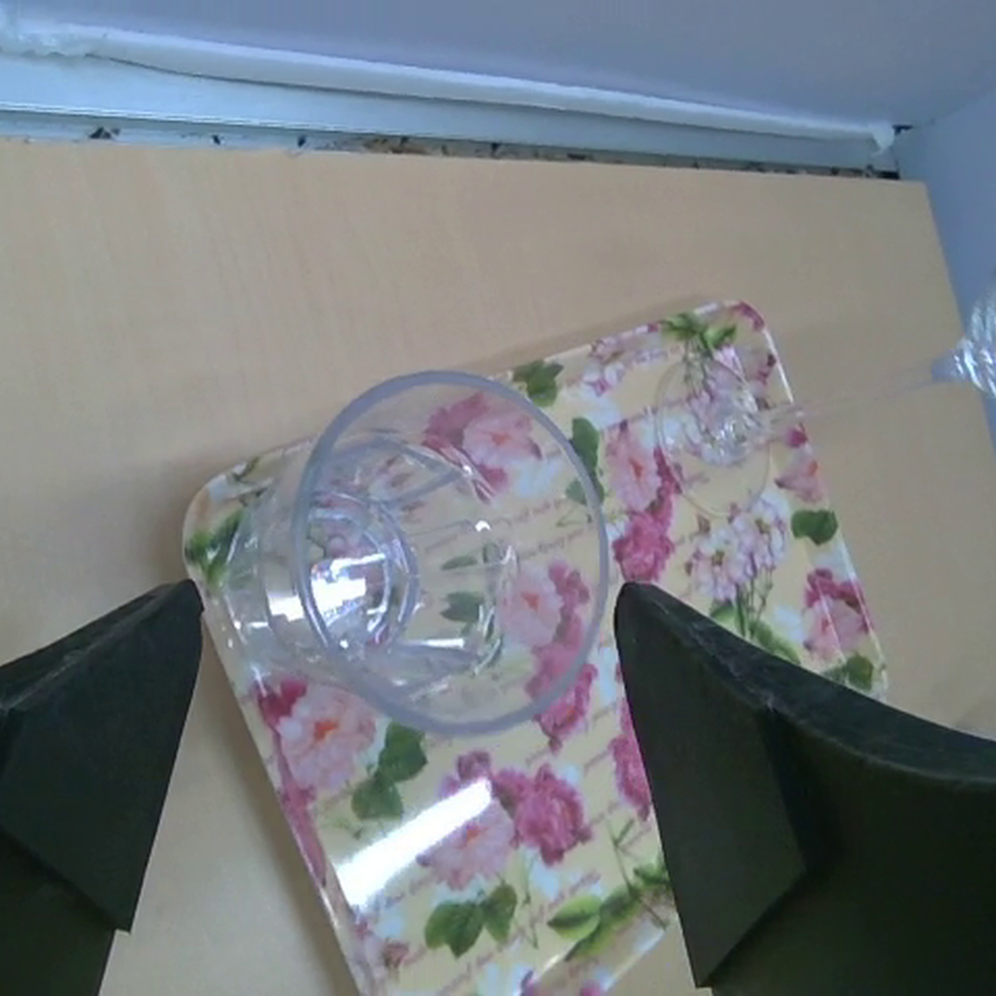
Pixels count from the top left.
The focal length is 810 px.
Am I, at my fingertips, closer than 40 centimetres to the flower-printed tray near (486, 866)? Answer yes or no.
Answer: Yes.
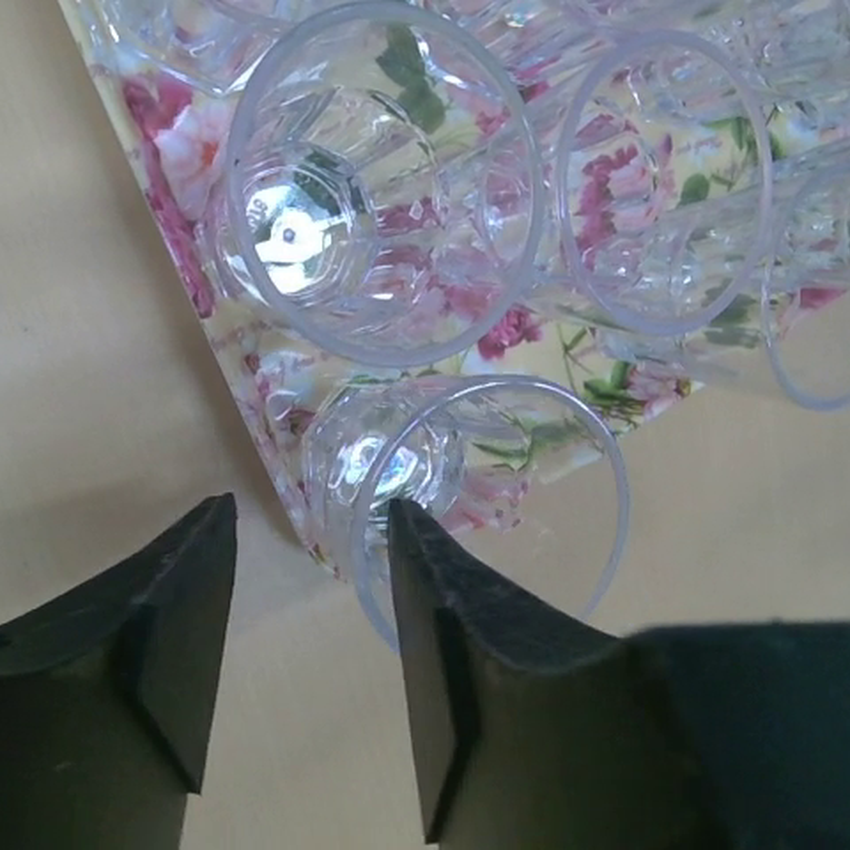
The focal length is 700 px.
Am I, at my fingertips, closer than 5 centimetres to the flowered tray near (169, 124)? Answer yes or no.
Answer: No.
